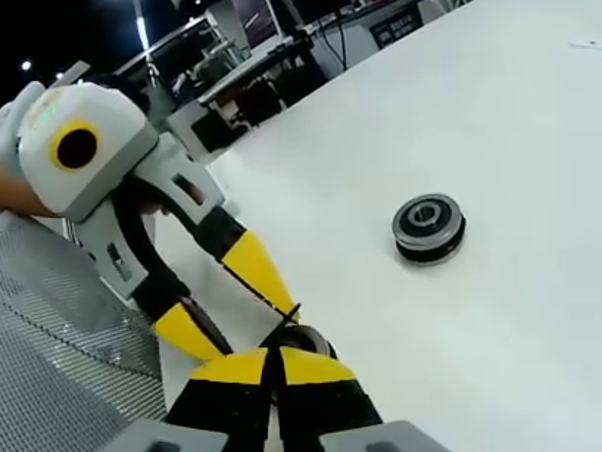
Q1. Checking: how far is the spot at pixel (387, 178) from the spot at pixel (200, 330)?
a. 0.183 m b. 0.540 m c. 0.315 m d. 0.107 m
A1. a

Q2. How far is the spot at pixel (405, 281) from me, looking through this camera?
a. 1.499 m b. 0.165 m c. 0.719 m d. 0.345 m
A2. b

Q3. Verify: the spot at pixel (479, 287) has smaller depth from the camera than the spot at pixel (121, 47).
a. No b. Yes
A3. b

